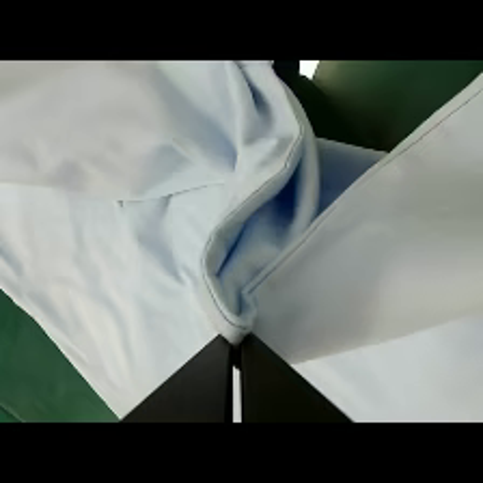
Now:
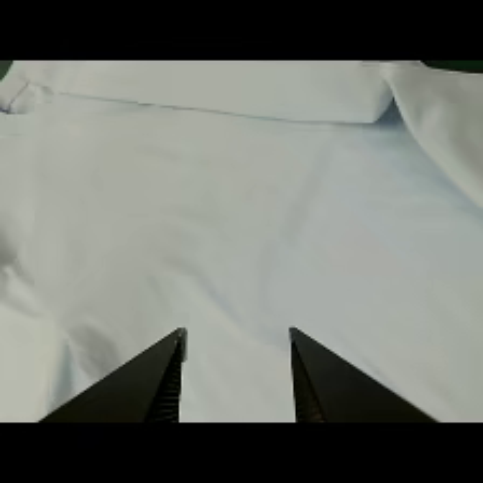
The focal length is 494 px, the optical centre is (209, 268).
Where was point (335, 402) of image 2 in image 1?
on the gripper
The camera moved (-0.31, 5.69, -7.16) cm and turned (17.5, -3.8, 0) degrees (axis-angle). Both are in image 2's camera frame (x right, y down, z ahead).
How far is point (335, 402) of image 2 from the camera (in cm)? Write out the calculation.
Same point in image 1: it moves with the camera, so can't triangulate
Estimated depth: about 11.5 cm
